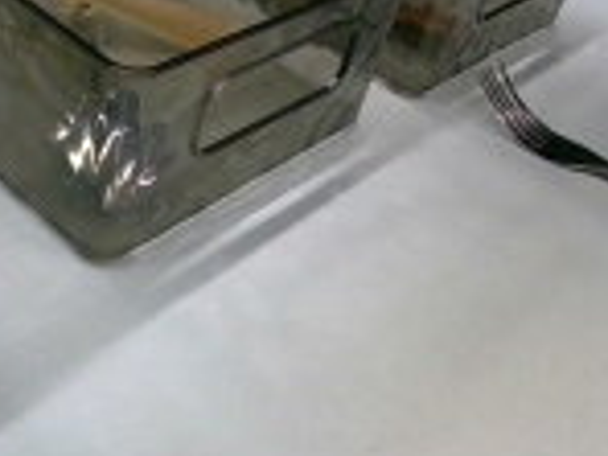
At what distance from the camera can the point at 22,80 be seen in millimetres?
265

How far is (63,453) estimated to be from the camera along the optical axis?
0.767ft

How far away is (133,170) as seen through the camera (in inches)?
10.29

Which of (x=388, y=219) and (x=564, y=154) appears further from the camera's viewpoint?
(x=564, y=154)

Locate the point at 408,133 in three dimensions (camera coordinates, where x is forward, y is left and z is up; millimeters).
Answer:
(387, -44, 41)

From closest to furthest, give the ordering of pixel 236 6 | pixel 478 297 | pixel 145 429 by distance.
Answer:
pixel 145 429 → pixel 478 297 → pixel 236 6

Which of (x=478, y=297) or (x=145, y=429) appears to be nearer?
(x=145, y=429)

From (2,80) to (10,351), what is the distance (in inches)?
3.35

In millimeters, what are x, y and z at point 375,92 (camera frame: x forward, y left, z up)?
(406, -32, 62)

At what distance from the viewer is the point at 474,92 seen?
1.398 ft

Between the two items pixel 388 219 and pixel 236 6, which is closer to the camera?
pixel 388 219

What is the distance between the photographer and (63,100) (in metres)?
0.256

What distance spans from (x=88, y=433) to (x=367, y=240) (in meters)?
0.131

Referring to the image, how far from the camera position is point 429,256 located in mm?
330

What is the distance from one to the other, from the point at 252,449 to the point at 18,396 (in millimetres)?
67

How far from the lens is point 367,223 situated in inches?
13.19

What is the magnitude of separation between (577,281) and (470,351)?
0.214ft

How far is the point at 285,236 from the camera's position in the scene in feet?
1.045

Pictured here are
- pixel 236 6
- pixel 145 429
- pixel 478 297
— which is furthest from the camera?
pixel 236 6

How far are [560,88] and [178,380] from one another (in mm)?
275

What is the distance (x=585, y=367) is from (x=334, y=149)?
0.126m

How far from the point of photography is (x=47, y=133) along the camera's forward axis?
26.9 centimetres

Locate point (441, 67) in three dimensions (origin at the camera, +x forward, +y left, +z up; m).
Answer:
(0.405, -0.062, 0.073)
